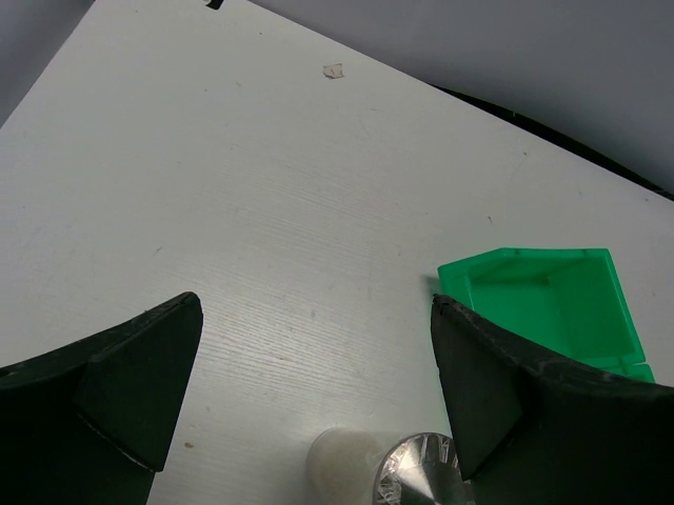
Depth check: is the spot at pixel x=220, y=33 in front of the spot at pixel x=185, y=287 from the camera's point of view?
Nope.
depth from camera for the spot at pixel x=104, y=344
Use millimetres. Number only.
94
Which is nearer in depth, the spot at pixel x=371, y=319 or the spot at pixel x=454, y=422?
spot at pixel x=454, y=422
